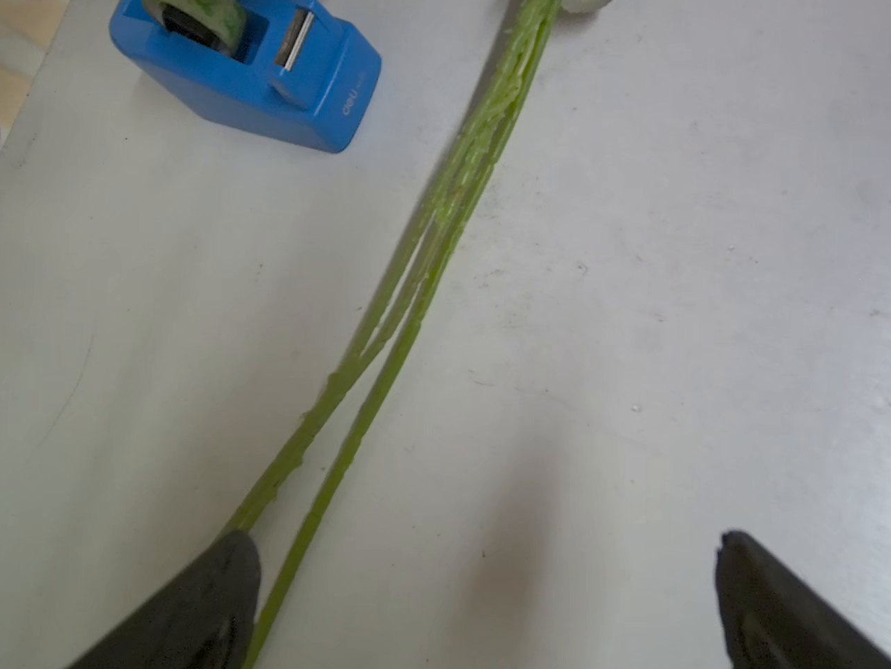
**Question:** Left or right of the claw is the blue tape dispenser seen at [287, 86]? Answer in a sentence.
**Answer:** With the gripper as reference, the blue tape dispenser seen at [287, 86] sits to the left.

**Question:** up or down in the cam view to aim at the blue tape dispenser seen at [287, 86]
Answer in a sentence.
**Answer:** In the wrist camera frame, the gripper points at the blue tape dispenser seen at [287, 86] by going up.

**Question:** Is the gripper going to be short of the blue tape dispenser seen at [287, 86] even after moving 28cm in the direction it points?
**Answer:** Nope.

